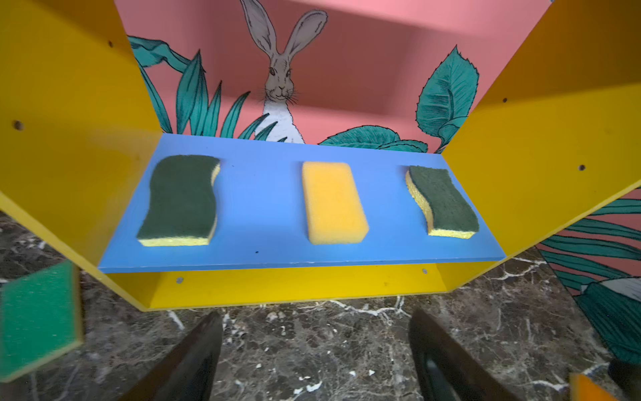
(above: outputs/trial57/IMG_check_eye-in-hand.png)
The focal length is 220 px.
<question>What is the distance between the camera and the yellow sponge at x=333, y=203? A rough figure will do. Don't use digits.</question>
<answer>Twenty-nine centimetres</answer>
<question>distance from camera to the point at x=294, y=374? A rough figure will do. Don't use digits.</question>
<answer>Thirty-one centimetres</answer>
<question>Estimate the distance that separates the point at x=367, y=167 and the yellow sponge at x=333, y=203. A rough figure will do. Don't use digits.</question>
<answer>Thirteen centimetres</answer>
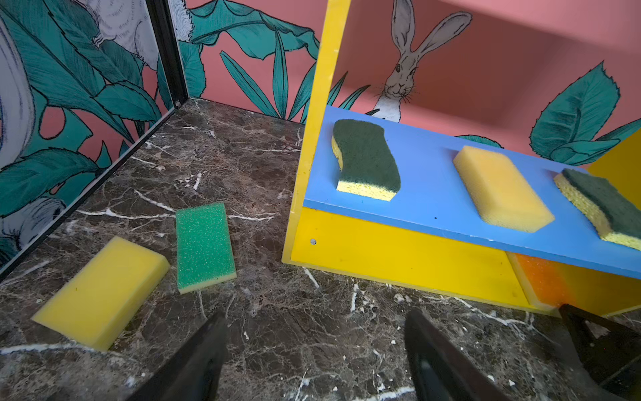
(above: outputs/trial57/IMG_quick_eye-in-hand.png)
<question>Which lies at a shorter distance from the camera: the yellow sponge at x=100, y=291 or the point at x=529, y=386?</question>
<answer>The yellow sponge at x=100, y=291</answer>
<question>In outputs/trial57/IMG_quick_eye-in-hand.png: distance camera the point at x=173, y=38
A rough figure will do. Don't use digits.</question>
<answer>Fifty-one centimetres</answer>
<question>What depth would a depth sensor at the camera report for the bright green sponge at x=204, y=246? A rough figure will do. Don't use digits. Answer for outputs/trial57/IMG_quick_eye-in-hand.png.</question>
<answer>Thirty-one centimetres</answer>
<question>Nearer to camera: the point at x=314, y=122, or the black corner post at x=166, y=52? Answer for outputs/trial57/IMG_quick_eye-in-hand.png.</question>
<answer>The point at x=314, y=122</answer>
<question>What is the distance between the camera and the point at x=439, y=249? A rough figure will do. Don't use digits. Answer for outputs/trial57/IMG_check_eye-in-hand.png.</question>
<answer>Thirty centimetres</answer>
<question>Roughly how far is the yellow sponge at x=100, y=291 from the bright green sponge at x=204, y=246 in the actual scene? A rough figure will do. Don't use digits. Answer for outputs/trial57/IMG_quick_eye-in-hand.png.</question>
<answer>Eleven centimetres</answer>
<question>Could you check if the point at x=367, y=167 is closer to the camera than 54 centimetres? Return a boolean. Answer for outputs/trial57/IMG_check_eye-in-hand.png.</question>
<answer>True</answer>
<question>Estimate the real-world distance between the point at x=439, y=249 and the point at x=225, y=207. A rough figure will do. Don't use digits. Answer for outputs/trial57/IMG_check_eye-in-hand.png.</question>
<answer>Twenty-nine centimetres</answer>
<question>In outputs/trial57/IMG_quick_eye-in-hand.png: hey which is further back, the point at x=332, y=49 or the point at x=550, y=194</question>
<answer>The point at x=550, y=194</answer>
